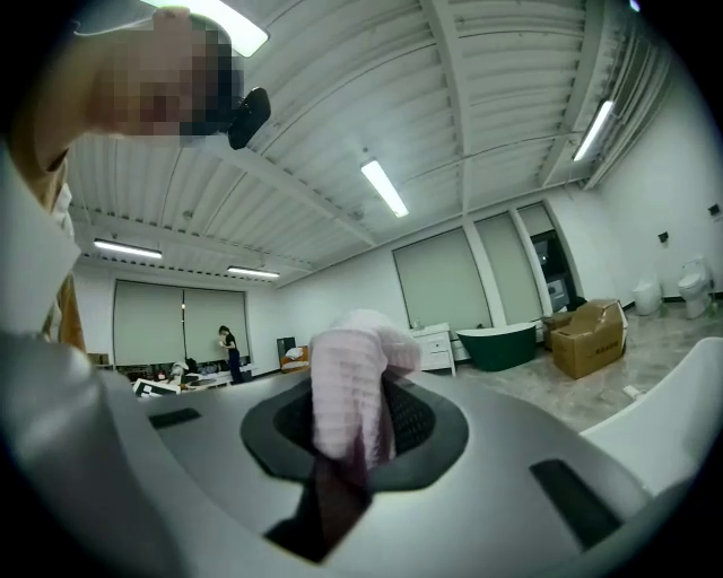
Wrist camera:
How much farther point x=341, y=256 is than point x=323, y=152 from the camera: 2.49m.
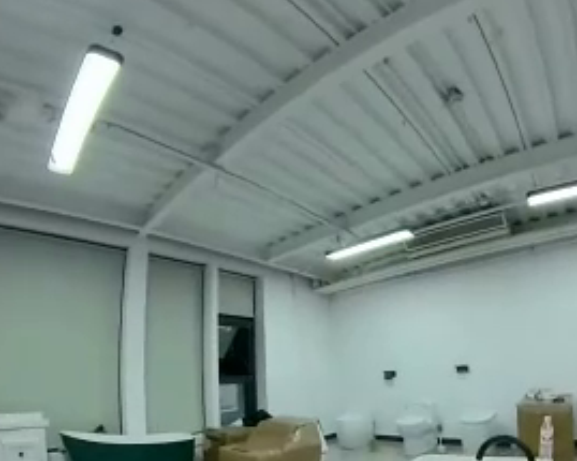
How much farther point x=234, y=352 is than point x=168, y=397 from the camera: 0.95m.
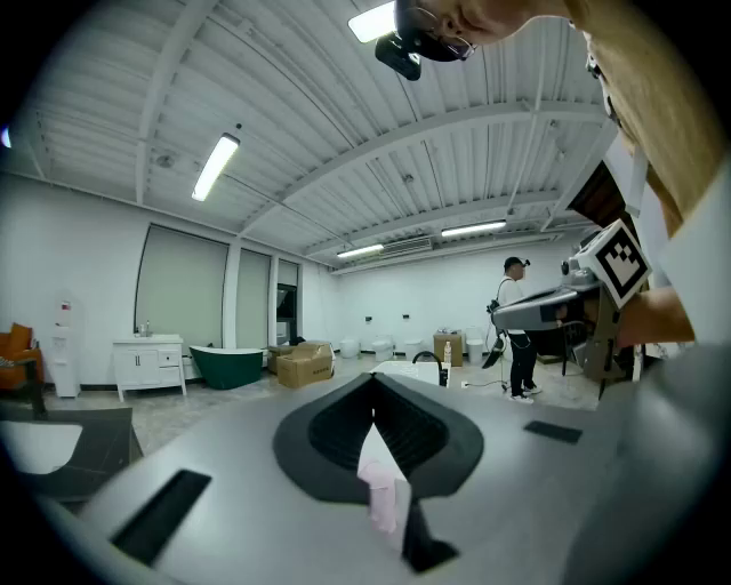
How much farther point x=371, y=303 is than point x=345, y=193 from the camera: 2.63m.
